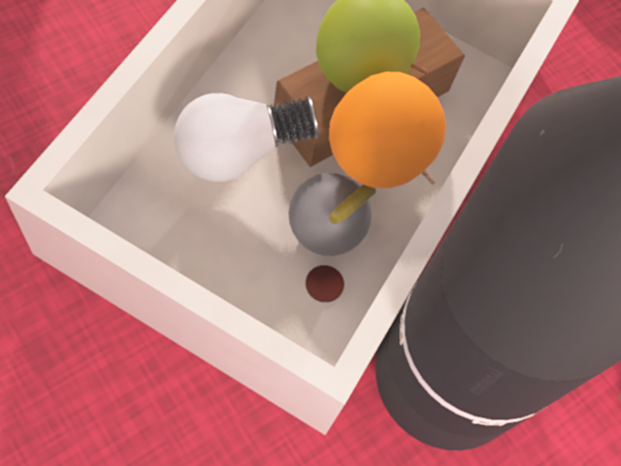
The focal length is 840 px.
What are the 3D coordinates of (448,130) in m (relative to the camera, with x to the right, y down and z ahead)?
(0.092, -0.068, 0.559)

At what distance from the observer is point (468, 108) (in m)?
0.568

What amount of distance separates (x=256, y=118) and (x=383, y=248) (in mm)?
115

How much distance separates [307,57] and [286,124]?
0.109m

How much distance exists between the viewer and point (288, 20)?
0.582m

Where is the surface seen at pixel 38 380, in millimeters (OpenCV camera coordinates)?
(-150, 81, 465)

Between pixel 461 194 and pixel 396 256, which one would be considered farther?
pixel 396 256

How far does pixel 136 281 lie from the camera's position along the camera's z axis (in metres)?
0.423

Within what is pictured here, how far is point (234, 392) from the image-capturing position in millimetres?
474

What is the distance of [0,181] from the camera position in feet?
1.680

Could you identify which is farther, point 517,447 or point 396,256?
point 396,256

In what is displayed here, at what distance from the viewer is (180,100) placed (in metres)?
0.543

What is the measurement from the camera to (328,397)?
1.337 feet

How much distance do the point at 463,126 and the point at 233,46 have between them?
0.164m

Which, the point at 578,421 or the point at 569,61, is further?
the point at 569,61

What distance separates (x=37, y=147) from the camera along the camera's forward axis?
0.524 meters

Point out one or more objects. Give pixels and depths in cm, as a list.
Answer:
- coin (324, 283): 50.2 cm
- ball (318, 211): 47.3 cm

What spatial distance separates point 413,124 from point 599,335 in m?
0.179
